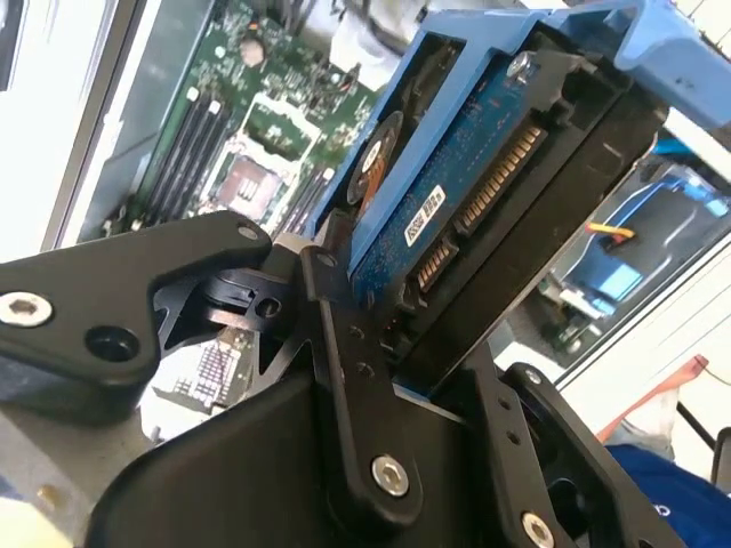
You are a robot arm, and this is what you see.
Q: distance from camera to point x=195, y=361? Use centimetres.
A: Close to 57.7 cm.
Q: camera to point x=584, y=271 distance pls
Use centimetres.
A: 37.8 cm, roughly.
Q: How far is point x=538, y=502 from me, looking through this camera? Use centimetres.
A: About 7.5 cm.
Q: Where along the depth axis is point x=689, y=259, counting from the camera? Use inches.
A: About 13.6 in from the camera.
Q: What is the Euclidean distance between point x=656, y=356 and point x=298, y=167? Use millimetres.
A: About 368 mm apart.
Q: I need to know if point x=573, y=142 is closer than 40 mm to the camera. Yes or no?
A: No
